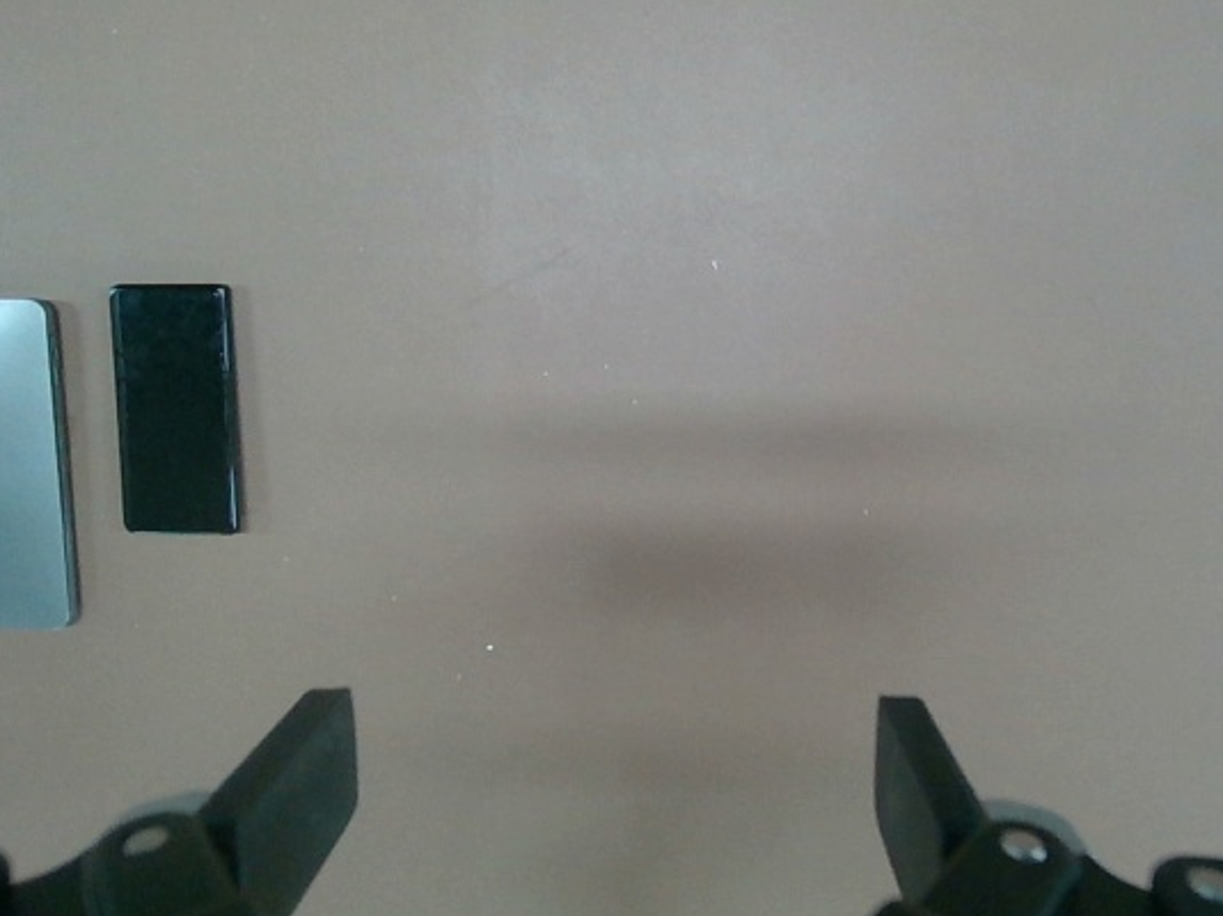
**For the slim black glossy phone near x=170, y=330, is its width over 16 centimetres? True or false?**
False

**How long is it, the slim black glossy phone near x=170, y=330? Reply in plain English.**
Looks like 15.7 centimetres.

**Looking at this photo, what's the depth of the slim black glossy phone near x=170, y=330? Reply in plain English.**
Maybe 54.8 centimetres.

